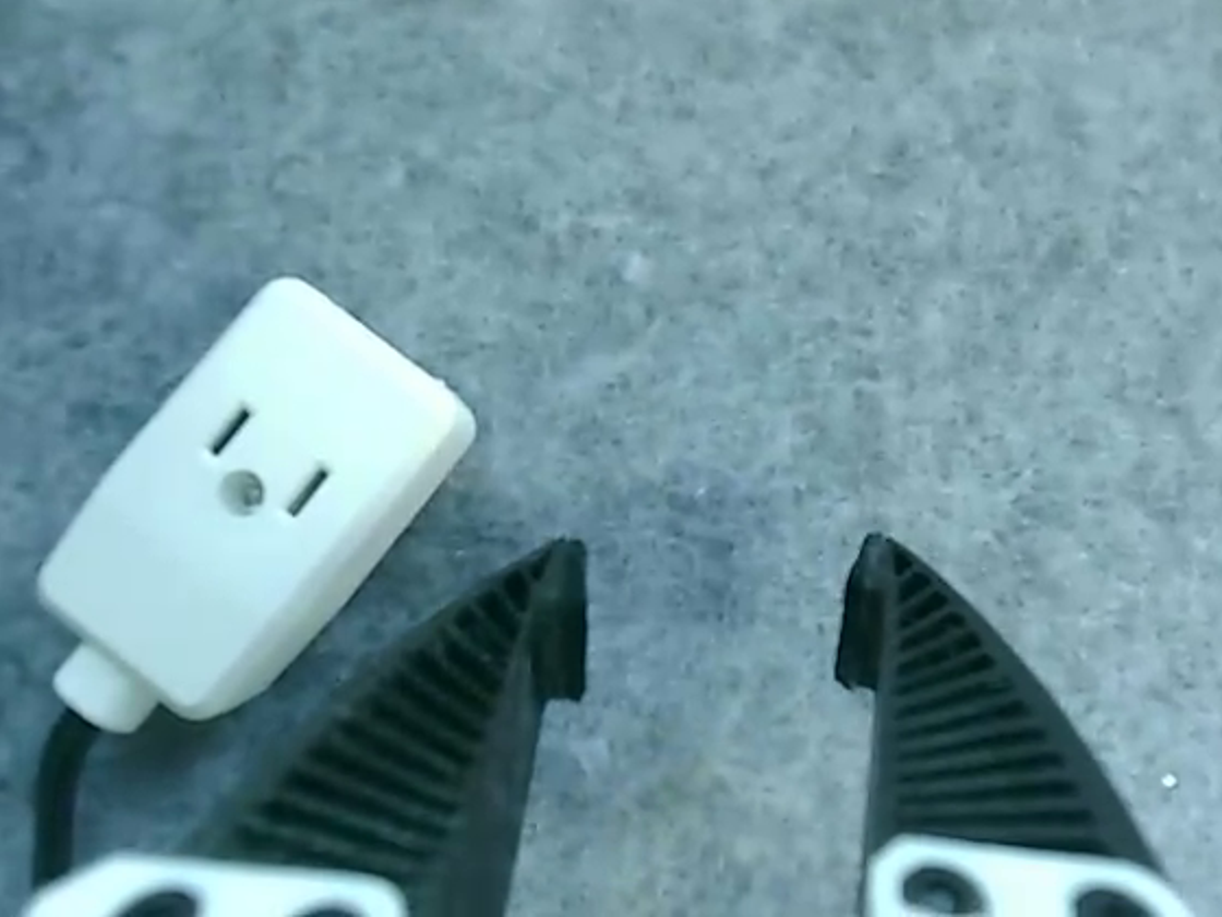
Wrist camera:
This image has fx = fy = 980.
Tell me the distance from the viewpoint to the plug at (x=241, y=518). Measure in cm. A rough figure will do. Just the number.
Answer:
12
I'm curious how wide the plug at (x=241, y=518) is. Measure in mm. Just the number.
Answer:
32
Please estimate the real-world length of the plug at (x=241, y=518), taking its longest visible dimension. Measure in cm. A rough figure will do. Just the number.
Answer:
6
